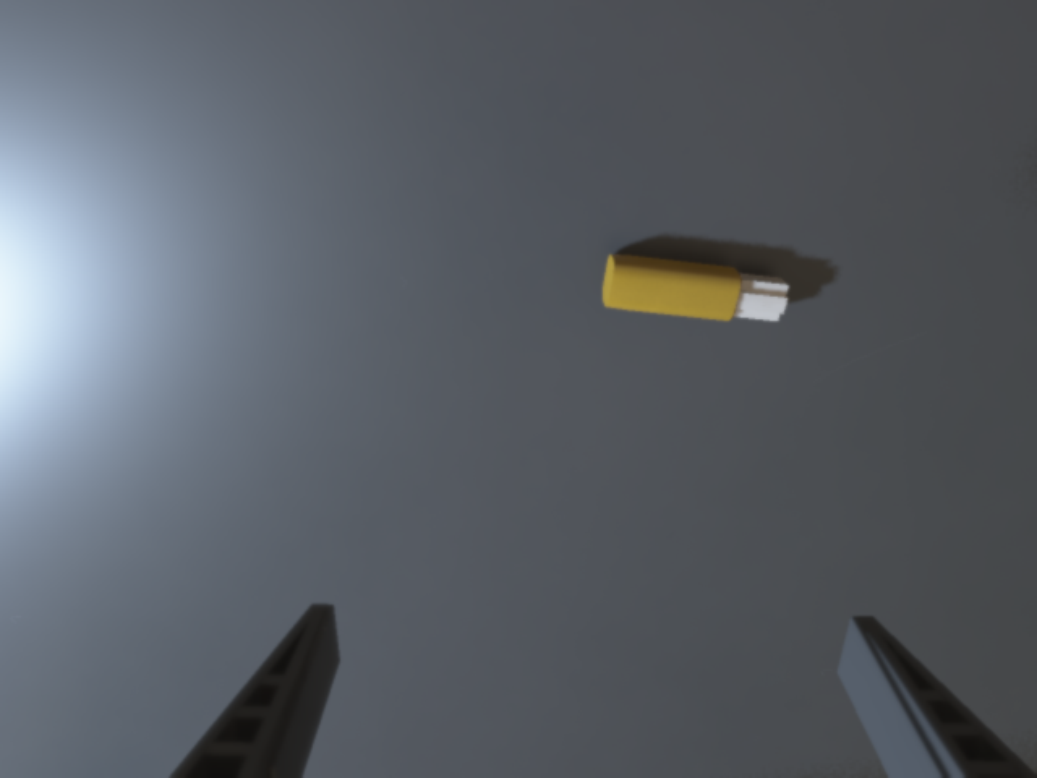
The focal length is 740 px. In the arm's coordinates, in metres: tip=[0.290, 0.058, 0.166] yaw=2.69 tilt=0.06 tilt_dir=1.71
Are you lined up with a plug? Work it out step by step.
Plug: pixel (691, 289)
Spot straight below the gripper: (551, 353)
Offset right in the image ≈ 0.039 m
Offset up in the image ≈ 0.027 m
Image right, in the arm's axes = (cos(yaw), sin(yaw)) = (cos(2.69), sin(2.69)) = (-0.900, 0.436)
Image up, in the arm's axes = (-sin(yaw), cos(yaw)) = (-0.436, -0.900)
Move = offset right · image right + offset up · image up = 0.039 · (-0.900, 0.436) + 0.027 · (-0.436, -0.900) = (-0.047, -0.007) m
Target = tip + move = (0.290, 0.058) + (-0.047, -0.007) = (0.243, 0.051) m
Distance to move = √((-0.047)² + (-0.007)²) = 0.048 m
Lined up (within 0.02 m)? 0.048 ≥ 0.02, so no
